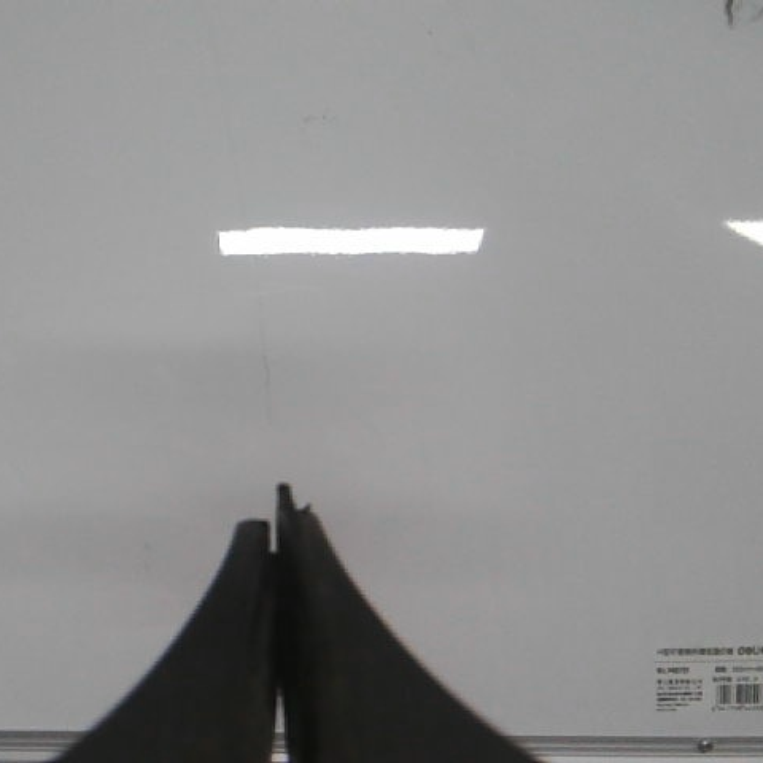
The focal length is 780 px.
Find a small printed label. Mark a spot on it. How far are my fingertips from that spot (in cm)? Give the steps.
Where the fingertips would meet: at (286, 577), depth: about 11.7 cm
Small printed label: at (716, 682), depth: about 33.0 cm
Ahead = object depth - fingertip depth = 33.0 - 11.7 = 21.3 cm
Right of the fingertips: about 18.5 cm
Down from the fingertips: about 10.2 cm
Straight-line distance = sqrt(ahead^2 + right^2 + down^2) = sqrt(21.3^2 + 18.5^2 + 10.2^2) = 30.0 cm
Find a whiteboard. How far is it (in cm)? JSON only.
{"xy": [3, 399], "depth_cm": 31.6}
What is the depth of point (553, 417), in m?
0.31
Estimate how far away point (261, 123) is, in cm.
30.2
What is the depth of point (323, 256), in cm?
30.7
